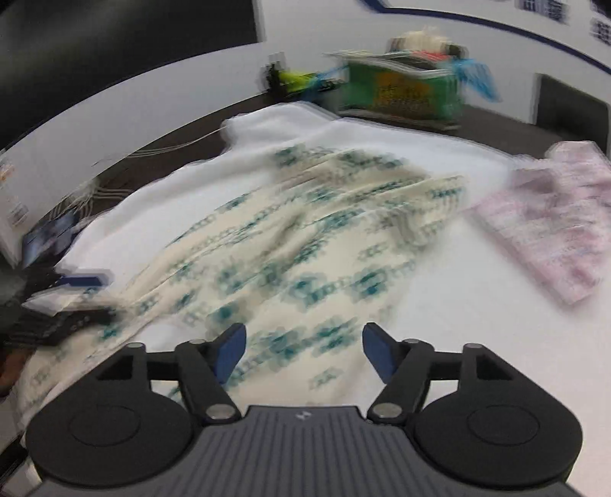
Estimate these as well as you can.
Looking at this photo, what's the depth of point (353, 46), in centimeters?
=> 207.6 centimeters
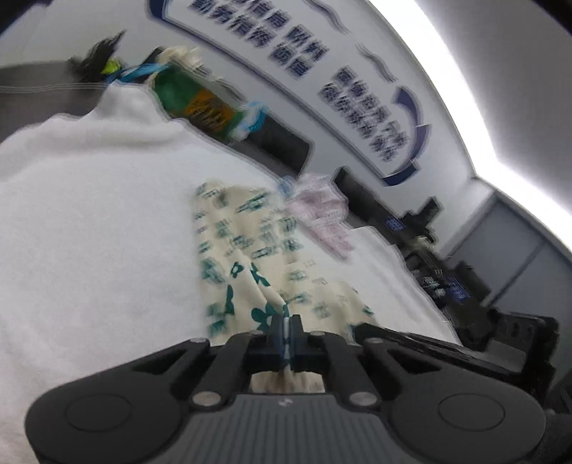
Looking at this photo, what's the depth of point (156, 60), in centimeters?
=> 125.0 centimeters
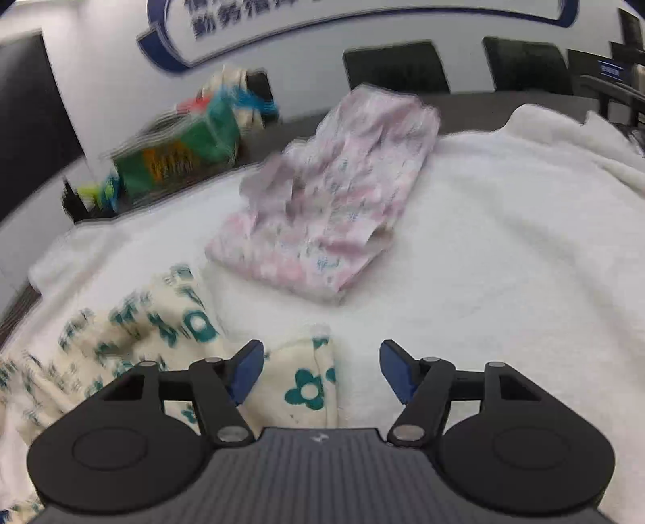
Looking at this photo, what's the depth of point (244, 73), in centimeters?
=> 141.1 centimeters
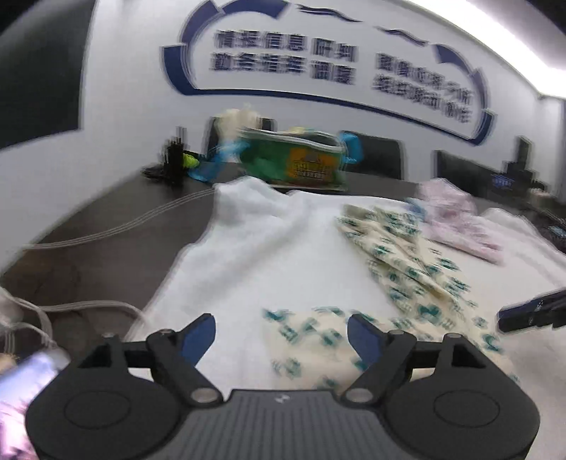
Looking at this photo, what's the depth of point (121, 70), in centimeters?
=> 185.9 centimeters
